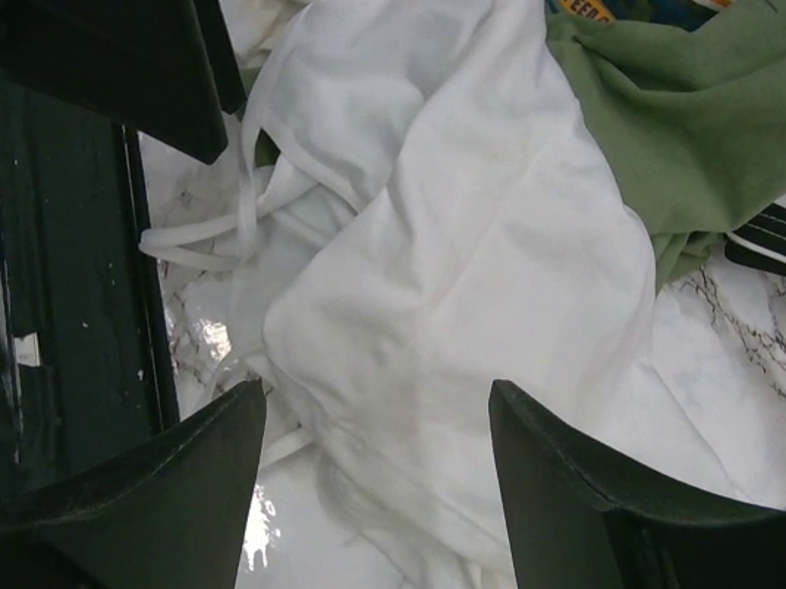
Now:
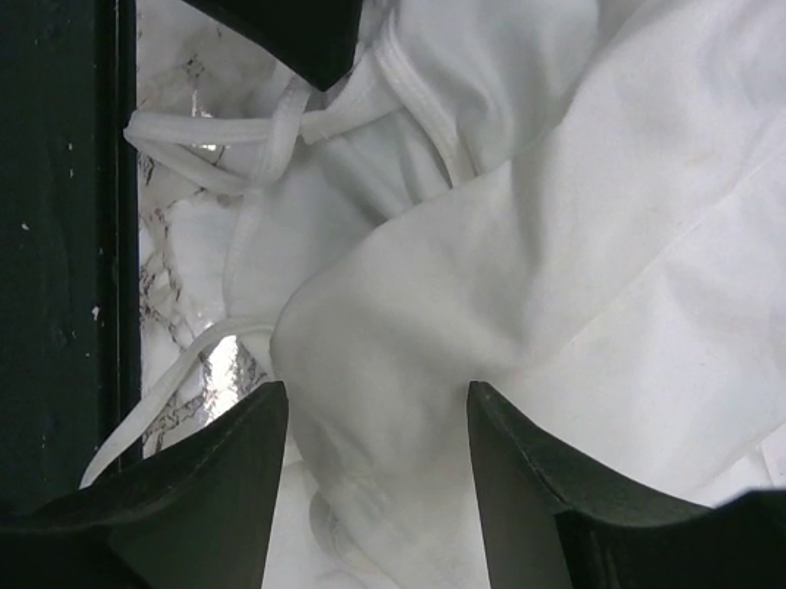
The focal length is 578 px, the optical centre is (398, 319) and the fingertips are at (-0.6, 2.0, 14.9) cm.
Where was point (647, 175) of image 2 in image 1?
[467, 171]
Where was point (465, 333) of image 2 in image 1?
[383, 294]
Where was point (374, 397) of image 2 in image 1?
[335, 351]
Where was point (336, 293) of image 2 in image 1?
[296, 291]
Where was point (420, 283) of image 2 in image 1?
[348, 272]
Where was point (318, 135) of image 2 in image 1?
[266, 210]
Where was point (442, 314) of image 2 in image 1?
[366, 286]
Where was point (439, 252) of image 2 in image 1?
[356, 252]
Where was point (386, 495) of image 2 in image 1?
[364, 431]
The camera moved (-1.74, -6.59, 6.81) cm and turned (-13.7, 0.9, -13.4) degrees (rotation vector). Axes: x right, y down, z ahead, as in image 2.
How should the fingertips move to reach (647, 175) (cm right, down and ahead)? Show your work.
Match in image 1: (467, 171)
Lens distortion: small
With the camera's turn undone = (467, 171) rotated by (13.7, -0.9, 13.4) degrees = (516, 35)
Shift in y = 35 - 175 = -140 px
Pixels from centre = 35 - 319 = -284 px
Depth = (focal length × move down - pixels from centre × move ahead) / shift = (578 × (-6.59) - (-284) × 6.81) / (-140) = (-3809.02 - (-1934.04)) / (-140) = -1874.98 / (-140) = 13.4 cm
Right of the camera = (x - centre x) × depth / focal length = (647 - 398) × 13.4 / 578 = 5.8 cm
Down from the camera = (y - centre y) × depth / focal length = (175 - 319) × 13.4 / 578 = -3.3 cm
From the fingertips = (right, down, depth) - fingertips = (5.8, -3.3, 13.4) - (-0.6, 2.0, 14.9) = (6.4, -5.3, -1.5) cm
Between the fingers? no
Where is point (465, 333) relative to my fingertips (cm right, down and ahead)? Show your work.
Match in image 1: (383, 294)
Lens distortion: small
With the camera's turn undone = (383, 294) rotated by (13.7, -0.9, 13.4) degrees = (396, 149)
Shift in y = 149 - 333 = -184 px
Pixels from centre = 149 - 319 = -170 px
Depth = (focal length × move down - pixels from centre × move ahead) / shift = (578 × (-6.59) - (-170) × 6.81) / (-184) = (-3809.02 - (-1157.7)) / (-184) = -2651.32 / (-184) = 14.4 cm
Right of the camera = (x - centre x) × depth / focal length = (465 - 398) × 14.4 / 578 = 1.7 cm
Down from the camera = (y - centre y) × depth / focal length = (333 - 319) × 14.4 / 578 = 0.3 cm
From the fingertips = (right, down, depth) - fingertips = (1.7, 0.3, 14.4) - (-0.6, 2.0, 14.9) = (2.3, -1.7, -0.5) cm
Between the fingers? maybe
